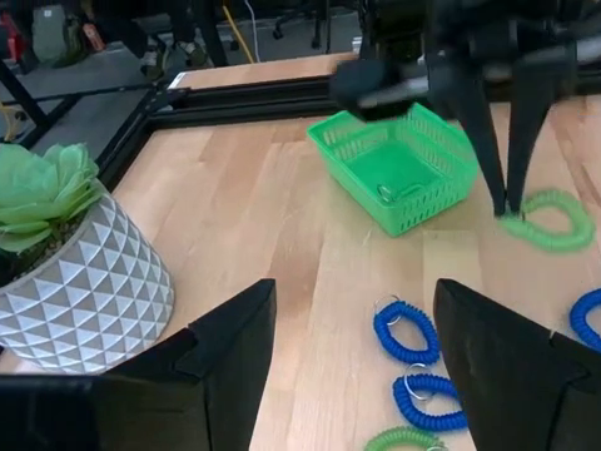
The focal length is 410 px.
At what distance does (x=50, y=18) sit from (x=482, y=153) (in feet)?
13.747

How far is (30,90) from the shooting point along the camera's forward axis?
3.248 metres

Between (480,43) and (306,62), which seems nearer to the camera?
(480,43)

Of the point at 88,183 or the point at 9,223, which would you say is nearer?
the point at 9,223

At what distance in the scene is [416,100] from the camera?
26.1 centimetres

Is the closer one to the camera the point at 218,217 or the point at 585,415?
the point at 585,415

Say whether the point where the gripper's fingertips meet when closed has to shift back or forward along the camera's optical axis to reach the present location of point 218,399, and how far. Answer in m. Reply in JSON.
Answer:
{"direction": "back", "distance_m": 0.047}

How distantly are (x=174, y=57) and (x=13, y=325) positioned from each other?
2926 mm

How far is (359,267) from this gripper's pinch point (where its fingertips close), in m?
0.255

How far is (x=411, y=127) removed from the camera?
43.4 cm

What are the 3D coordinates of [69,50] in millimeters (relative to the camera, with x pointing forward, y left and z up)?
(3424, 1903, 1442)

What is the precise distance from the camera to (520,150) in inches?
8.40

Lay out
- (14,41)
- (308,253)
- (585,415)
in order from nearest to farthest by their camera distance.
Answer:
(585,415)
(308,253)
(14,41)

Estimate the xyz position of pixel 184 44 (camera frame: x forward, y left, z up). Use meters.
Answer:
(2.691, 0.755, 1.185)

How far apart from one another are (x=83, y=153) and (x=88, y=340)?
0.452 feet

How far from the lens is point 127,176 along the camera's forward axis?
1.797 feet

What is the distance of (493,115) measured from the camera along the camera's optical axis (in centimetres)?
46.5

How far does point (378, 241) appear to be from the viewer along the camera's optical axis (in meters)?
0.376

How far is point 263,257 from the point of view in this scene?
39.6cm

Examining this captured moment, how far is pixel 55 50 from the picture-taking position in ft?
11.248

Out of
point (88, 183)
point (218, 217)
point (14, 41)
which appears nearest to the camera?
point (88, 183)

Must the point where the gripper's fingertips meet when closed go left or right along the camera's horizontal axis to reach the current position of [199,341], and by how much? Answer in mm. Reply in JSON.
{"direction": "left", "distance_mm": 33}

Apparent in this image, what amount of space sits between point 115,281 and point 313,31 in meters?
2.887

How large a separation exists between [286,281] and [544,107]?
0.800 ft

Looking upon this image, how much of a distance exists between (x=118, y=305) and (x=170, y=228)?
0.155 meters

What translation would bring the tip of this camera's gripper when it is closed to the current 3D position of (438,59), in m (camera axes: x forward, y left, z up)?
(0.116, -0.063, 0.114)

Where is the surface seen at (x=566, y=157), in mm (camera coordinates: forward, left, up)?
(392, -267, 69)
